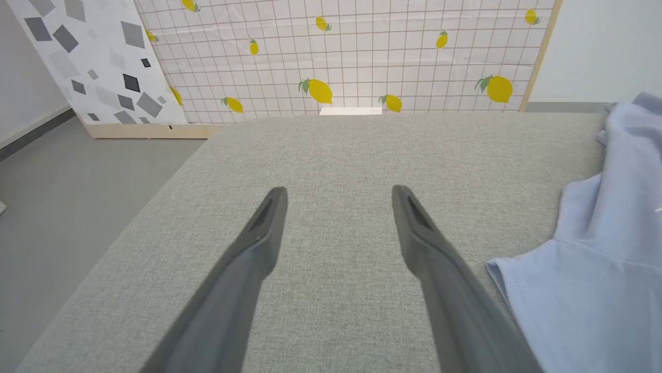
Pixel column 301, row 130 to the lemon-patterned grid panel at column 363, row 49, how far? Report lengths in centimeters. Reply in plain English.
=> The actual distance between pixel column 301, row 130 and the lemon-patterned grid panel at column 363, row 49 is close to 54.8 cm.
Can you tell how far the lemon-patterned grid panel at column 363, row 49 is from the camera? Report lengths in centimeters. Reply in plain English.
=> The lemon-patterned grid panel at column 363, row 49 appears at a camera distance of 81.9 cm.
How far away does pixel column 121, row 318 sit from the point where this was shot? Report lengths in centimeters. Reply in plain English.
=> Pixel column 121, row 318 sits 21.8 cm from the camera.
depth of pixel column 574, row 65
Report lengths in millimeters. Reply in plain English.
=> Relative to the camera, pixel column 574, row 65 sits at a depth of 927 mm.
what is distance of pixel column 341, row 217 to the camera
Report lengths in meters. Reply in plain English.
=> Seen from the camera, pixel column 341, row 217 lies at a depth of 0.263 m.
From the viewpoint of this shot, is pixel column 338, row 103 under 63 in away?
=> Yes
